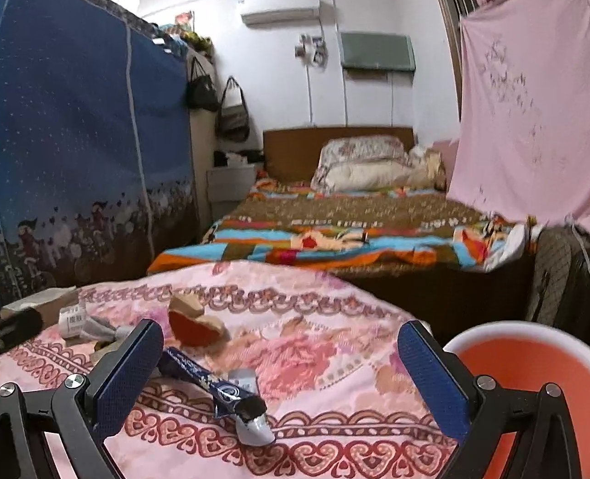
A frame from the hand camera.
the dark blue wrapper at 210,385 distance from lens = 13 cm
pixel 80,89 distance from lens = 73 cm
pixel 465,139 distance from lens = 150 cm
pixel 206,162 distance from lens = 227 cm
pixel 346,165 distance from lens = 208 cm
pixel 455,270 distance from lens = 65 cm
